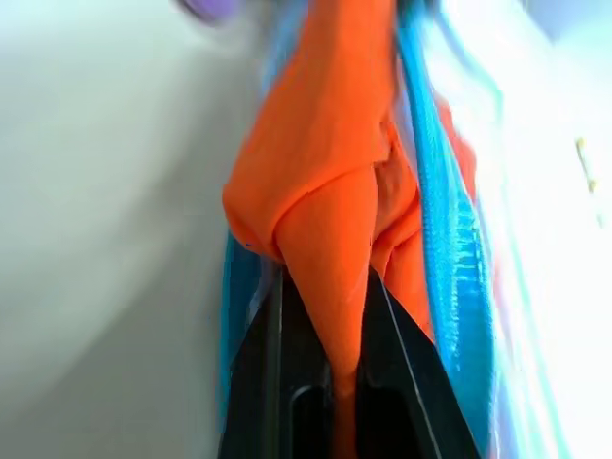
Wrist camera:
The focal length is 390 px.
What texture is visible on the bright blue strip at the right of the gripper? The bright blue strip has a fuzzy, woven fabric texture.
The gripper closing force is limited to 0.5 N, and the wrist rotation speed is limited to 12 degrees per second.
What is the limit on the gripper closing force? 0.5 N
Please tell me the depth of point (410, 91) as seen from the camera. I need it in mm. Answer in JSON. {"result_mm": 115}
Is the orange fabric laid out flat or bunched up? The orange fabric is bunched up and folded over itself.
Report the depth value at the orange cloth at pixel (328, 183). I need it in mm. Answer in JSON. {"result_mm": 76}
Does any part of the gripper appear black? Yes, the gripper parts at the bottom of the image are black.
